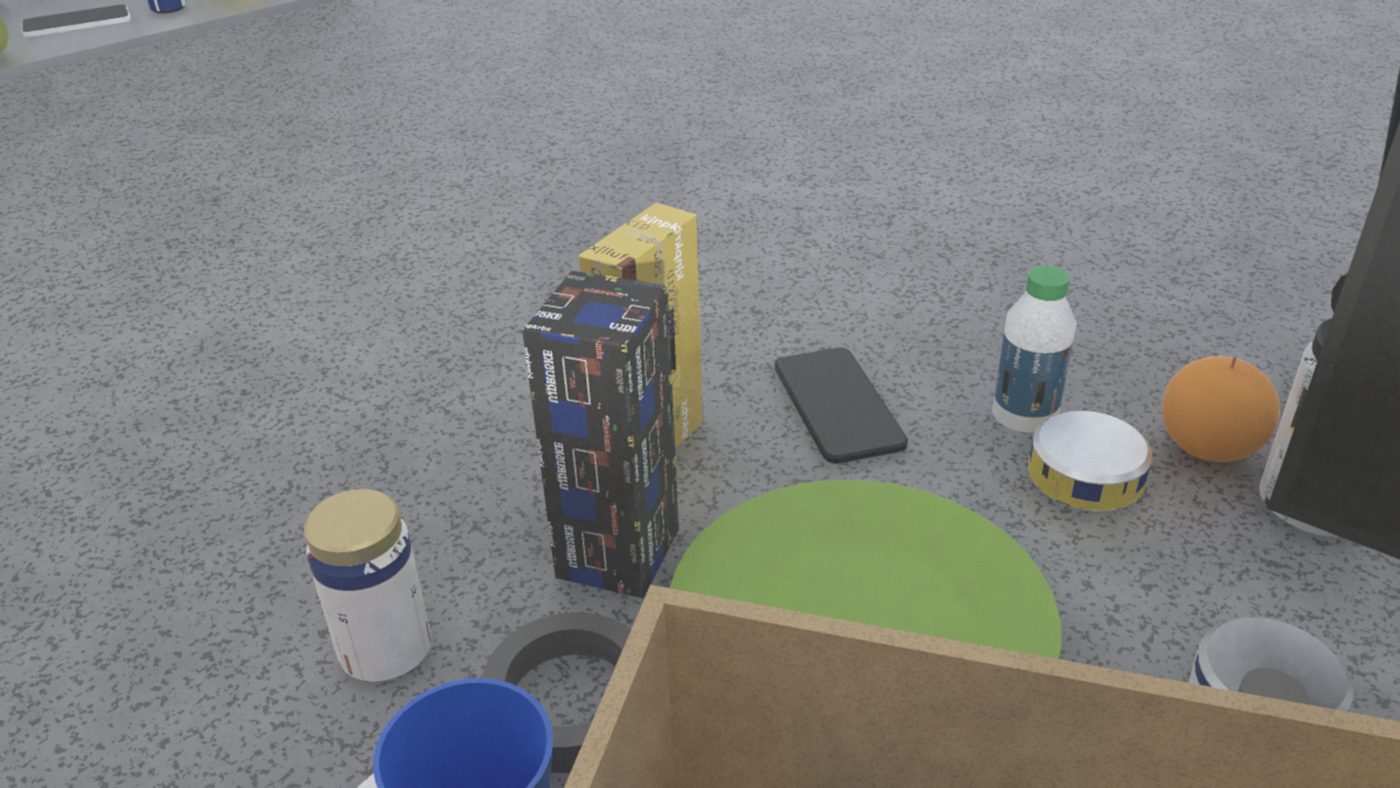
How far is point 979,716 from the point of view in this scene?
1.816 ft

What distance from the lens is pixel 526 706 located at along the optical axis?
0.618 m

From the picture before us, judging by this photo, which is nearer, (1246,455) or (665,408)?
(665,408)

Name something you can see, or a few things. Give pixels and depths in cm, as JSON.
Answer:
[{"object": "box", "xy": [605, 429], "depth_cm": 72.3}, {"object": "bottle", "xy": [1035, 352], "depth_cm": 89.6}]

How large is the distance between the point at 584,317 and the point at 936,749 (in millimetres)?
315

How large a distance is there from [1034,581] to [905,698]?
0.847 feet

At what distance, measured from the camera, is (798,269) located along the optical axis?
1.157 meters

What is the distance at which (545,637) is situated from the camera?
74.8 cm

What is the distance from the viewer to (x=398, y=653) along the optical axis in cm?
73.5

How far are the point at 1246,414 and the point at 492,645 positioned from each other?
56.0cm

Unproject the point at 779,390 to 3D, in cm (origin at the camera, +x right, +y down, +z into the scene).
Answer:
(6.7, -0.3, 99.4)

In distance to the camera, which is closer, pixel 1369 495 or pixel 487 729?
pixel 487 729

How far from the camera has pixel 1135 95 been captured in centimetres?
148.9

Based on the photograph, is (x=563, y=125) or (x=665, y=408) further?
(x=563, y=125)

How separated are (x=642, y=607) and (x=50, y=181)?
3.701ft

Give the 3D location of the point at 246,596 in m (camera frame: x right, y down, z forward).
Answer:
(-0.313, 0.140, 0.814)

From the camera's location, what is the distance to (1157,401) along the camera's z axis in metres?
0.969

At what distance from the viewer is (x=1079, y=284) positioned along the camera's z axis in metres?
1.122
